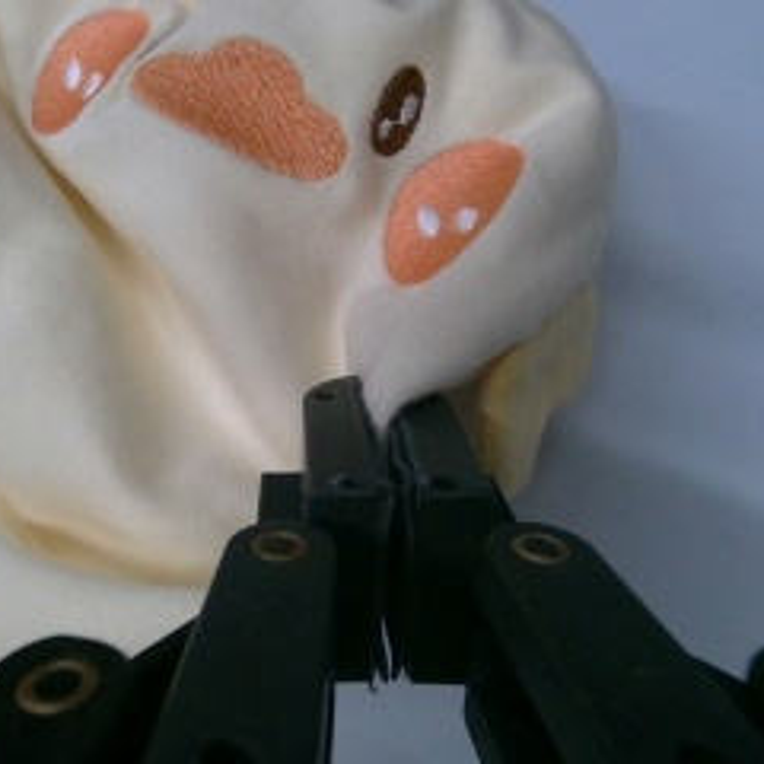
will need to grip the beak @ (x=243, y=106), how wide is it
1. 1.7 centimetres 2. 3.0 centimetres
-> 1. 1.7 centimetres
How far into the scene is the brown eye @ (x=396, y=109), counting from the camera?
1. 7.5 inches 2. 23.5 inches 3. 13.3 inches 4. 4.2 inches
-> 4. 4.2 inches
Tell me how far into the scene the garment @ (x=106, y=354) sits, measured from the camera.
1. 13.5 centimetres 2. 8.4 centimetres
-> 1. 13.5 centimetres
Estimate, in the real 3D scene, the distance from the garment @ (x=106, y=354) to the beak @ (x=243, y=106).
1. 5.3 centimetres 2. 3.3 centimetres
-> 1. 5.3 centimetres
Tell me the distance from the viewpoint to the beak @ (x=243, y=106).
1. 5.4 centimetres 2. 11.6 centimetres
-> 2. 11.6 centimetres
